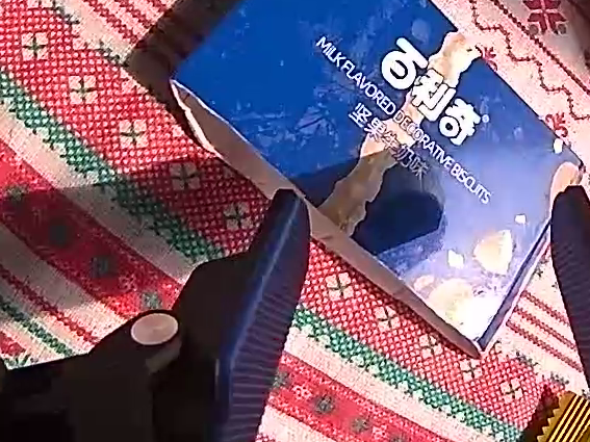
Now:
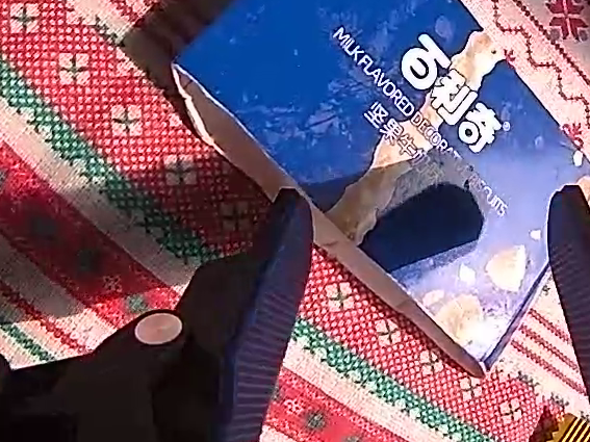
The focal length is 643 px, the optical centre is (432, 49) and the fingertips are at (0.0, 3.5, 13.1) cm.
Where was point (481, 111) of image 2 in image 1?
[460, 106]
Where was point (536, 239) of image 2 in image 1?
[521, 224]
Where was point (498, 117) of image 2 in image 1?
[477, 110]
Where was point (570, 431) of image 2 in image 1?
[570, 408]
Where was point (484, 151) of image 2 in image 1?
[465, 143]
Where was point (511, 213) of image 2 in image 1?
[495, 200]
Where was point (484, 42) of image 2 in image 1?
[460, 41]
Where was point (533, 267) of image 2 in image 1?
[519, 251]
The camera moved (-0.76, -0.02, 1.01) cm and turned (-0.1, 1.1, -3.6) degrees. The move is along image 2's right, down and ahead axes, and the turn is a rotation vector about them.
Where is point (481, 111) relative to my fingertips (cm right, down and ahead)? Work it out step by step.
Match in image 1: (460, 106)
Lens distortion: small
Without the rotation = (460, 106) rotated by (0.1, -1.1, 3.6) degrees = (444, 106)
Disparity in x = 444 - 481 = -37 px
Pixels from centre = 444 - 432 = 12 px
Depth = (focal length * move right - pixels from centre * move ahead) / disparity = (643 * (-0.76) - 12 * 1.01) / (-37) = (-488.68 - 12.12) / (-37) = -500.8 / (-37) = 13.5 cm
Right of the camera = (x - centre x) * depth / focal length = (481 - 432) * 13.5 / 643 = 1.0 cm
Down from the camera = (y - centre y) * depth / focal length = (111 - 49) * 13.5 / 643 = 1.3 cm
From the fingertips = (right, down, depth) - fingertips = (1.0, 1.3, 13.5) - (0.0, 3.5, 13.1) = (1.0, -2.2, 0.4) cm
If I closed now, would that point be between the fingertips? no
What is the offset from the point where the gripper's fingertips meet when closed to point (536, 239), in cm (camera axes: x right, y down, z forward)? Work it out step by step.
Match in image 1: (521, 224)
Lens distortion: small
Without the rotation = (521, 224) rotated by (0.1, -1.1, 3.6) degrees = (497, 227)
Disparity in x = 497 - 536 = -39 px
Pixels from centre = 497 - 432 = 65 px
Depth = (focal length * move right - pixels from centre * move ahead) / disparity = (643 * (-0.76) - 65 * 1.01) / (-39) = (-488.68 - 65.65) / (-39) = -554.33 / (-39) = 14.2 cm
Right of the camera ≈ 2.4 cm
Down from the camera ≈ 4.4 cm
From the fingertips = (right, down, depth) - fingertips = (2.4, 4.4, 14.2) - (0.0, 3.5, 13.1) = (2.4, 0.9, 1.1) cm
If I closed now, would that point be between the fingertips? maybe
